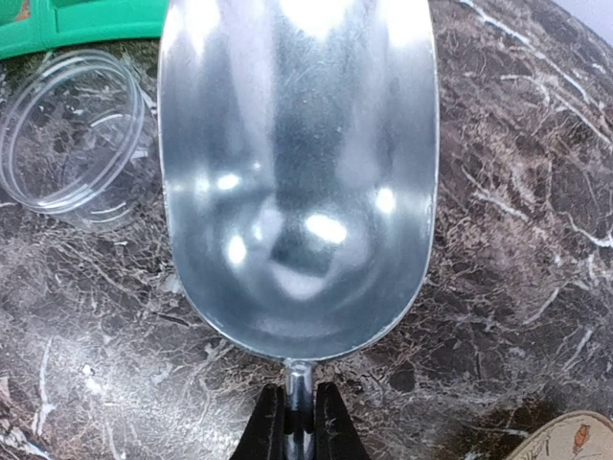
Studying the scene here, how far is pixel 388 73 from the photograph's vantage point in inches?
3.05

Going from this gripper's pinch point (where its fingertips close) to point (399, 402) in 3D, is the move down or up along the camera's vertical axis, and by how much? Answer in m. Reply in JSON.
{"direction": "down", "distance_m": 0.042}

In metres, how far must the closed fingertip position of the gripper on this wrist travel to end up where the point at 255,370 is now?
0.070

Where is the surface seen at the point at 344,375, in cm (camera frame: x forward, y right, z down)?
(15.9, 2.5, 7.5)

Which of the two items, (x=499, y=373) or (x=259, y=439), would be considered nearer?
(x=259, y=439)

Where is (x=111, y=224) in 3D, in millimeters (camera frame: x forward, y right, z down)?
(170, -108, -4)

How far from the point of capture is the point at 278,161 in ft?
0.292

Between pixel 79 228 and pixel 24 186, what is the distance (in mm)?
65

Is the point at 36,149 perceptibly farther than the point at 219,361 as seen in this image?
Yes

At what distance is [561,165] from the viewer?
0.649ft

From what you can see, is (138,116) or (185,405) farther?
(138,116)

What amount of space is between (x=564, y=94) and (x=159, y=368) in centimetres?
38.5

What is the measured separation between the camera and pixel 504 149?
196 millimetres

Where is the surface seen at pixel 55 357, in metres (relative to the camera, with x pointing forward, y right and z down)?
(0.150, -0.145, 0.076)

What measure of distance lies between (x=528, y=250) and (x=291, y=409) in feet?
0.618

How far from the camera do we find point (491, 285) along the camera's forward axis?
174 mm

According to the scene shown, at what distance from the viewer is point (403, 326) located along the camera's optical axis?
0.545 ft

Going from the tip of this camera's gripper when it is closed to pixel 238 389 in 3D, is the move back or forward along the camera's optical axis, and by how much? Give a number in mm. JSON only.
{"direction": "forward", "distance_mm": 61}

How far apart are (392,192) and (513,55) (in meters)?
0.260

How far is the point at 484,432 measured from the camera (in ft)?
0.501

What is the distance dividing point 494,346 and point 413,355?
0.184 feet

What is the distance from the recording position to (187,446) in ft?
0.476

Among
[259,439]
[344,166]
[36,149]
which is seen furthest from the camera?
[36,149]

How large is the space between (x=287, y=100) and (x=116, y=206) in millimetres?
138

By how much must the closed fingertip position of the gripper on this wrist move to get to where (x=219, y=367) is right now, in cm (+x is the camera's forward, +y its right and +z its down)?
(6.3, -4.0, 1.9)

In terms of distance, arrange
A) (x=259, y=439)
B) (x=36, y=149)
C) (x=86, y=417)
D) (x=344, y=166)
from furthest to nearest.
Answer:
1. (x=36, y=149)
2. (x=86, y=417)
3. (x=344, y=166)
4. (x=259, y=439)

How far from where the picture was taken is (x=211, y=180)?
8.7 centimetres
